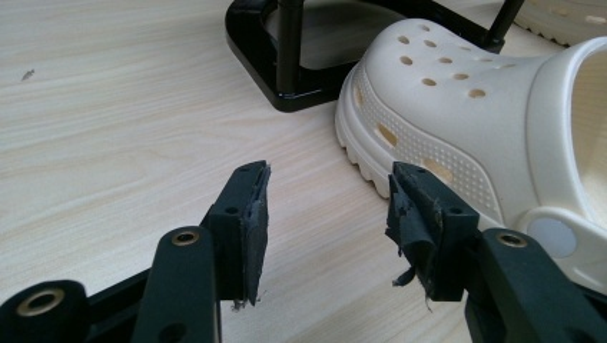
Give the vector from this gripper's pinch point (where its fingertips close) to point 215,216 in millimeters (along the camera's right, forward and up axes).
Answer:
(-31, -39, -4)

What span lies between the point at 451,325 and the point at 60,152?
0.818 feet

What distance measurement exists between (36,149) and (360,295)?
0.722 feet

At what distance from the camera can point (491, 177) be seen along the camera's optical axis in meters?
0.136

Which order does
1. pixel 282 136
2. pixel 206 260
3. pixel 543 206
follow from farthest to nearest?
pixel 282 136 → pixel 543 206 → pixel 206 260

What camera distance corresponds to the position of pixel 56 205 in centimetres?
17.4

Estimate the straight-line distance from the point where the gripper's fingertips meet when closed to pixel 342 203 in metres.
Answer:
0.079

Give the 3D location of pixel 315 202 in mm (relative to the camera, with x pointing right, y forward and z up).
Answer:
(8, 188, -19)

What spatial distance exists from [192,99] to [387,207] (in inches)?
6.65

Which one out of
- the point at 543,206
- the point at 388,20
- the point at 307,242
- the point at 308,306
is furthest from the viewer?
the point at 388,20

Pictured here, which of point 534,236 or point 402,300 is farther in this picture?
point 402,300

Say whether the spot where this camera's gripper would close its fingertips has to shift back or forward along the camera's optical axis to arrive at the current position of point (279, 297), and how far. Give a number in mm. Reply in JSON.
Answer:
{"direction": "forward", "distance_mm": 37}

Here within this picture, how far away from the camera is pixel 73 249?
0.158 metres

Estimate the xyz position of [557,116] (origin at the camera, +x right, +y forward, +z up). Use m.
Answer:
(0.099, 0.119, 0.021)

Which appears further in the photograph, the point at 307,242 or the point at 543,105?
the point at 307,242

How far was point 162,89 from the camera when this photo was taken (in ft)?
0.823

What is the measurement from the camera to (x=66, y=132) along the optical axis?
211 mm

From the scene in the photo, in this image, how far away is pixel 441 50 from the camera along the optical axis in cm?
18.5

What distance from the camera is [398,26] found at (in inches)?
8.02

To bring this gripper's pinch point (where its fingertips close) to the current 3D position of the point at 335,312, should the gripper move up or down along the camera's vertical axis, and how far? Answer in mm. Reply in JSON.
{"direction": "down", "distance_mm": 61}

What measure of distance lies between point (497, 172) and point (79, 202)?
218mm

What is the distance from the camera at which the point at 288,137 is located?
0.224 meters

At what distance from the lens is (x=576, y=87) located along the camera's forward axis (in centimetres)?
15.8

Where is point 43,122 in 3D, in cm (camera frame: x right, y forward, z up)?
(-18.2, 21.7, 3.4)

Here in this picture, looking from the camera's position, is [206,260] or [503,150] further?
[503,150]

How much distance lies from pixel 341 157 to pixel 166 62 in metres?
0.184

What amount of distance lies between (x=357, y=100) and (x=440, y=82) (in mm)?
51
